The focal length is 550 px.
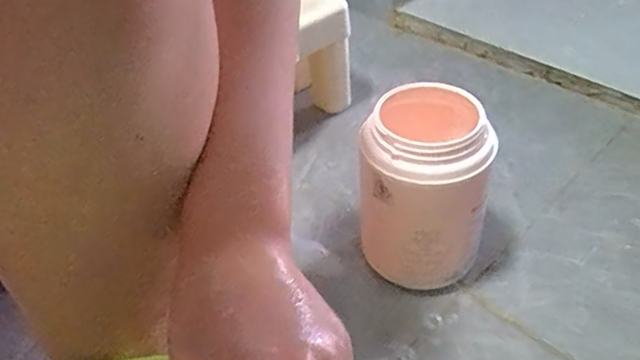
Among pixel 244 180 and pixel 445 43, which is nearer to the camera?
pixel 244 180

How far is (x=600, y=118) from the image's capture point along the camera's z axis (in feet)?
2.471

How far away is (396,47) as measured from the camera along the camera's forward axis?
0.941m

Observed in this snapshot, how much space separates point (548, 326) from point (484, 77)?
42.7cm

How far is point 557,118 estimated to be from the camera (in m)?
0.771

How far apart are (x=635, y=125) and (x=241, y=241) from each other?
663 mm

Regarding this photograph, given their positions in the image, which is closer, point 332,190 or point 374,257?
point 374,257

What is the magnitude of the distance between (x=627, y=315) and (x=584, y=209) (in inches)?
5.57

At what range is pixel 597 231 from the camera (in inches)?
23.95

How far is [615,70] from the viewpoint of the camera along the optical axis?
103.5 cm

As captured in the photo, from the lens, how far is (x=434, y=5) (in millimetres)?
1109

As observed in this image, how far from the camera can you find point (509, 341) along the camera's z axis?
1.729 feet

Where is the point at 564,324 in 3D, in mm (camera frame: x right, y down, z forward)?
(239, 141, 534)

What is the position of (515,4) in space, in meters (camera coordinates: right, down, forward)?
(0.376, -0.338, 1.049)

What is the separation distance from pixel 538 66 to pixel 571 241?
0.328m

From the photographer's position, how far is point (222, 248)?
25.1 cm

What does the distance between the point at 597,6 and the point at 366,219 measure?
0.740m

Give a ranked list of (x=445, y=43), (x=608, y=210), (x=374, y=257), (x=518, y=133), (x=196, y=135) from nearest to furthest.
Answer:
(x=196, y=135) → (x=374, y=257) → (x=608, y=210) → (x=518, y=133) → (x=445, y=43)

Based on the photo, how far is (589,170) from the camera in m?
0.681

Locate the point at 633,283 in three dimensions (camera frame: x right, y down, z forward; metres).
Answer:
(0.319, 0.106, 0.558)

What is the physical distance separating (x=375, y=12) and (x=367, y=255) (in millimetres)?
542

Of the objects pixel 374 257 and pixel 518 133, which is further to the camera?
pixel 518 133

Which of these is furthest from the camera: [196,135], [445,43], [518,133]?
[445,43]
